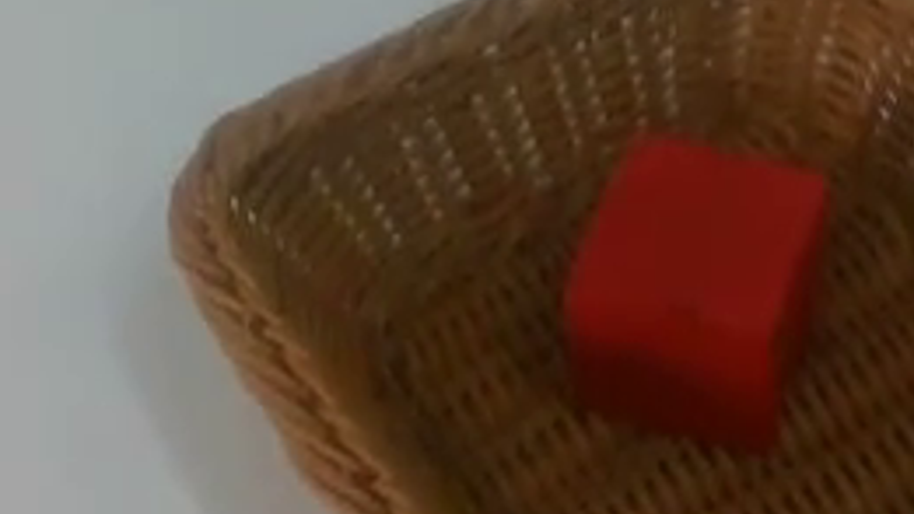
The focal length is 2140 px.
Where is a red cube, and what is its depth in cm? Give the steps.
Pixel: (698, 257)
Edge pixels: (656, 431), (723, 153)
Apparent span = sqrt((723 - 656)^2 + (431 - 153)^2) = 286 px
Real span: about 6.8 cm
Distance = focal length * real span / apparent span = 2140 * 6.8 / 286 = 50.9 cm
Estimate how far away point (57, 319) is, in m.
0.56
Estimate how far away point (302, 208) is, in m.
0.51
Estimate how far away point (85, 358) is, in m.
0.55
